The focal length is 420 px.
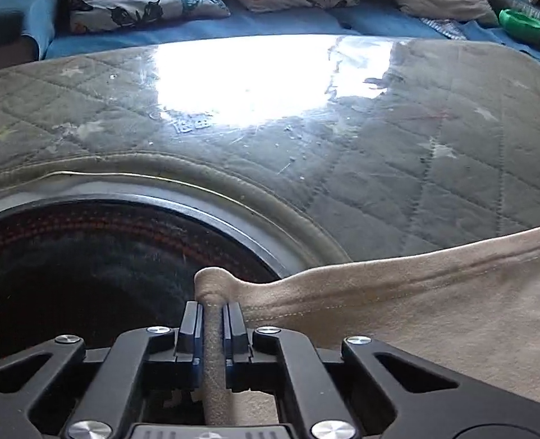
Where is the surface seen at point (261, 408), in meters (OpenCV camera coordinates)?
(-0.001, 0.067, 0.137)

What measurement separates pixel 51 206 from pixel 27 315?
74mm

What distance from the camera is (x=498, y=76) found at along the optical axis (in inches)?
16.41

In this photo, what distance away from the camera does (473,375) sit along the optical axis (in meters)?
0.157

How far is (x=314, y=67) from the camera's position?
0.365 meters

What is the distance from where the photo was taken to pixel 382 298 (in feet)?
0.595

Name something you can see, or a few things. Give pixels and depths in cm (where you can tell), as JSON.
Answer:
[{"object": "blue sofa", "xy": [210, 30]}, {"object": "table", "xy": [378, 131], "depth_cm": 29.3}, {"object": "cream cloth", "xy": [462, 321], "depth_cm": 17.7}, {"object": "round dark hotplate inset", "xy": [41, 265], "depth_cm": 18.6}]

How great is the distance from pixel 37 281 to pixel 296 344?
14.4 cm

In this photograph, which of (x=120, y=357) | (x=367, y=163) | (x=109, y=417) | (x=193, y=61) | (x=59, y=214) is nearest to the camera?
(x=109, y=417)

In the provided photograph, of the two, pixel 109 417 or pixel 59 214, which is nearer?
pixel 109 417

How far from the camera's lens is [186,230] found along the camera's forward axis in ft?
0.698

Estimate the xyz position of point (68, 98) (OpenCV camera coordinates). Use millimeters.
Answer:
(-164, -100, 302)

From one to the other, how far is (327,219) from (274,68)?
0.190m

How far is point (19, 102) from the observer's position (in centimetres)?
29.7

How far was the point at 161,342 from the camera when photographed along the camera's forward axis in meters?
0.101

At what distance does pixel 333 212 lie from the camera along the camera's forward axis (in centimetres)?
22.8

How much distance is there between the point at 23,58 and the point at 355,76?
100.9 centimetres

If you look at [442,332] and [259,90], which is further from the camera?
[259,90]
